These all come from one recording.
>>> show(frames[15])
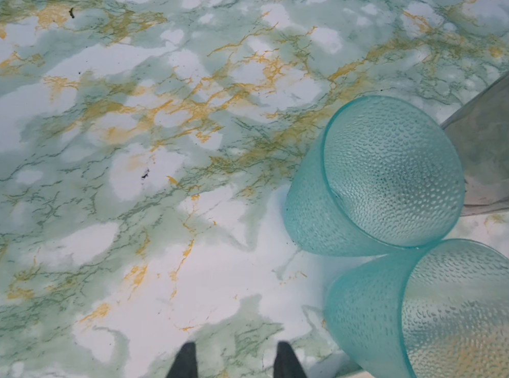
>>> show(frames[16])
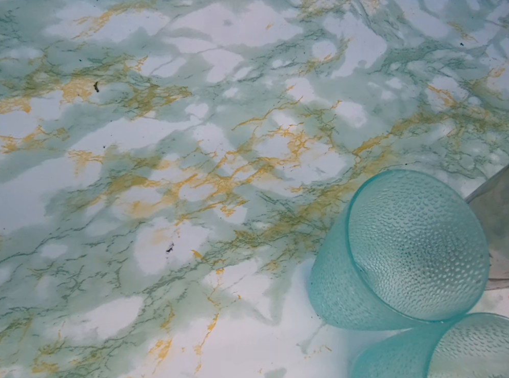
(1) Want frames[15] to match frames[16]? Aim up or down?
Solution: Up.
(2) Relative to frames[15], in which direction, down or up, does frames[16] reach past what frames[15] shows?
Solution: Up.
